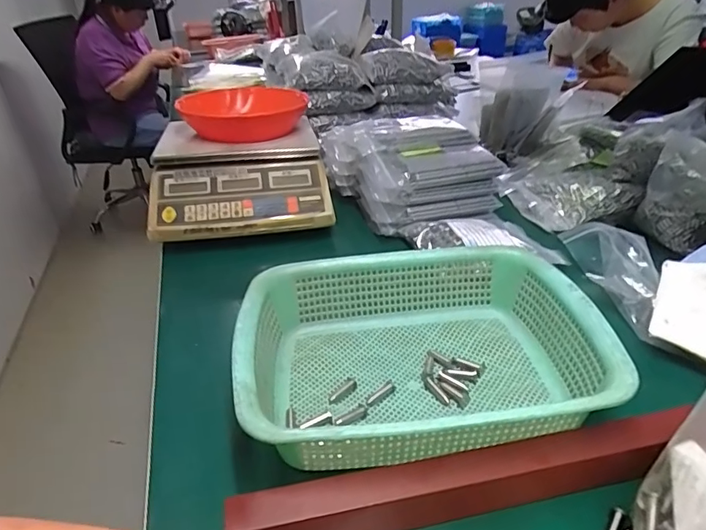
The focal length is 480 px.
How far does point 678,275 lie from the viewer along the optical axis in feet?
1.556

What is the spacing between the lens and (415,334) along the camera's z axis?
1.649 ft

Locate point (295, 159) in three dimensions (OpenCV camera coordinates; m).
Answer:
(-0.086, -0.158, 0.722)

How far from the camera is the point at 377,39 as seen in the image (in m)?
1.150

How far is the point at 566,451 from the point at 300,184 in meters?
0.500

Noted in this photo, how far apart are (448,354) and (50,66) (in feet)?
5.931

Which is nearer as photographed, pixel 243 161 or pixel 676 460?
pixel 676 460

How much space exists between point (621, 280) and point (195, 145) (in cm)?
58.9

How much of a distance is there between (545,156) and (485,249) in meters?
0.456

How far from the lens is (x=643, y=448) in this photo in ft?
1.119

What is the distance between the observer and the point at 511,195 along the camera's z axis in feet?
2.650

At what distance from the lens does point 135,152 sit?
2015 mm

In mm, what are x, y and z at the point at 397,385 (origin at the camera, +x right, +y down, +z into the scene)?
(41, 112, 446)

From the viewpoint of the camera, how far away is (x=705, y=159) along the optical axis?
2.026 feet

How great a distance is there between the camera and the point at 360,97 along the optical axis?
1.008 meters

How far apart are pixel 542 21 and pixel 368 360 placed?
1.088 metres

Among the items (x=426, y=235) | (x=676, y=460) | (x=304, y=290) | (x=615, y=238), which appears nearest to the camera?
(x=676, y=460)

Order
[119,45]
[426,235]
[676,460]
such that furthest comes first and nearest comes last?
1. [119,45]
2. [426,235]
3. [676,460]

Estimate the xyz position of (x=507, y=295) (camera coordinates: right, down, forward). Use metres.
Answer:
(0.163, 0.033, 0.506)

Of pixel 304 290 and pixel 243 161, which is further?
pixel 243 161

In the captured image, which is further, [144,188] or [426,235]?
[144,188]

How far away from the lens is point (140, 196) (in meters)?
2.320
